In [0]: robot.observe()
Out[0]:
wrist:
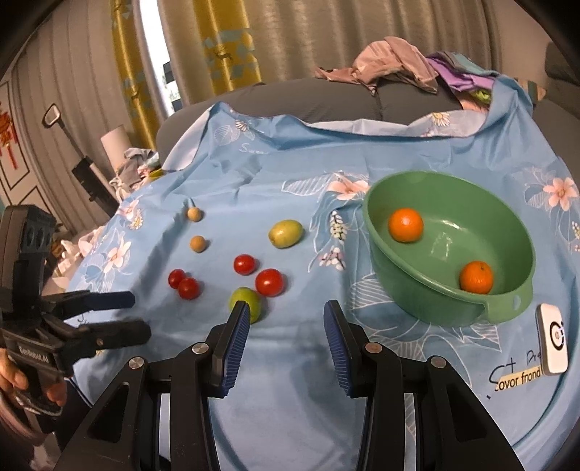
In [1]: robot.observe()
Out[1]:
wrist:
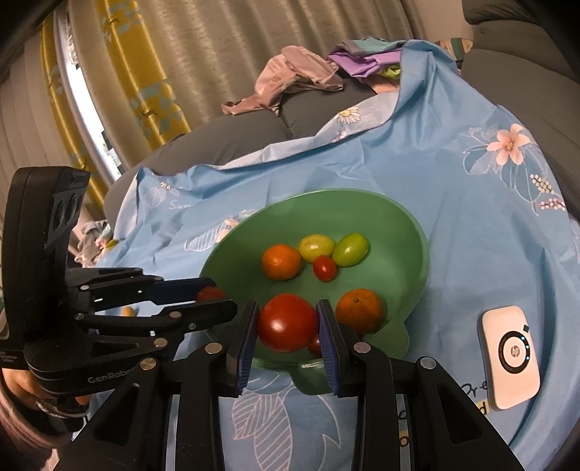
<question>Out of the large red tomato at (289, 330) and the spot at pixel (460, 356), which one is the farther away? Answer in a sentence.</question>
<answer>The spot at pixel (460, 356) is more distant.</answer>
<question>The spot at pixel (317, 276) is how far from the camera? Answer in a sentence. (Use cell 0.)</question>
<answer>That's 24.0 centimetres.</answer>
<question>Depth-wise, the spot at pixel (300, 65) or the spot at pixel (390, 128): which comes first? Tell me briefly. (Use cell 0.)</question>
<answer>The spot at pixel (390, 128), I think.</answer>
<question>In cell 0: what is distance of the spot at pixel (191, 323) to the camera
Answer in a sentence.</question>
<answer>The camera is 23.3 centimetres from the spot at pixel (191, 323).</answer>
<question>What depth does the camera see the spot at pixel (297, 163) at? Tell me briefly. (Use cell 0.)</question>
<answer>Approximately 48.7 centimetres.</answer>
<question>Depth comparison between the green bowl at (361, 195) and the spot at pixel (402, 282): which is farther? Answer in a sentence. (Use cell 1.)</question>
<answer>The green bowl at (361, 195) is farther.</answer>
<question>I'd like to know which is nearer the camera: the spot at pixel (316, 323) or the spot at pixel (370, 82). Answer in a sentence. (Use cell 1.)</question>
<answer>The spot at pixel (316, 323) is nearer.</answer>
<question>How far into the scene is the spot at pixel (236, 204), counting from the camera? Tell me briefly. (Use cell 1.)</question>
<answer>Looks like 48.6 centimetres.</answer>
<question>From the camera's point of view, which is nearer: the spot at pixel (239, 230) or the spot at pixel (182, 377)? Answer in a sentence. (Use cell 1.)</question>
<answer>The spot at pixel (182, 377) is nearer the lens.</answer>
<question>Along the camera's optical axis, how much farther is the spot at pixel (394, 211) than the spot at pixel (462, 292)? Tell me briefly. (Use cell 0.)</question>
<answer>Looks like 14.1 centimetres.</answer>
